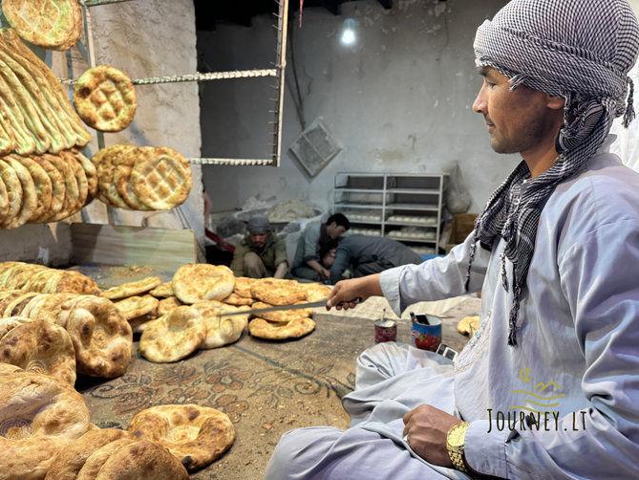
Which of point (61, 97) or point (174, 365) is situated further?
point (61, 97)

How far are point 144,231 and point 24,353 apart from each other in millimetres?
2249

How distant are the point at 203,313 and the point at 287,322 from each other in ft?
2.00

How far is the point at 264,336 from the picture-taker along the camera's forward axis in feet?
9.21

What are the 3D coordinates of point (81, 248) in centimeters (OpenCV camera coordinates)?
(-248, 8, 418)

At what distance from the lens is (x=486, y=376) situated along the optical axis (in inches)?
55.6

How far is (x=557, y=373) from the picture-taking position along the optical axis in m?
1.18

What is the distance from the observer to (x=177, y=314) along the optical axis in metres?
2.70

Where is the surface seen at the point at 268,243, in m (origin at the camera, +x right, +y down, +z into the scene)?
(-0.78, 0.05, 6.19)

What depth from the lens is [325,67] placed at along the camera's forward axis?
9.23 m

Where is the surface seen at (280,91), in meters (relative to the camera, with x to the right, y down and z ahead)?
(-0.33, -1.25, 3.37)

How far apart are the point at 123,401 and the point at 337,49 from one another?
8.76 m

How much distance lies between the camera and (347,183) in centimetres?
924

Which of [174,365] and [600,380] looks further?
[174,365]

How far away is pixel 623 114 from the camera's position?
1.28 m

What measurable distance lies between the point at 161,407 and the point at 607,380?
178 cm

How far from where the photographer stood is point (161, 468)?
1268mm

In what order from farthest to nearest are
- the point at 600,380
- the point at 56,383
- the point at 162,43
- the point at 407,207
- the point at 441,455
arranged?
1. the point at 407,207
2. the point at 162,43
3. the point at 56,383
4. the point at 441,455
5. the point at 600,380

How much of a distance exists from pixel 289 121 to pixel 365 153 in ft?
6.86

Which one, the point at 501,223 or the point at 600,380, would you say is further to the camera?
the point at 501,223

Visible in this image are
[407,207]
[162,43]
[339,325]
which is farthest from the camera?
[407,207]

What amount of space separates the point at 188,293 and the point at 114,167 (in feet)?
4.48

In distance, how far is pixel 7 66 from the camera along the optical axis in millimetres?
2863
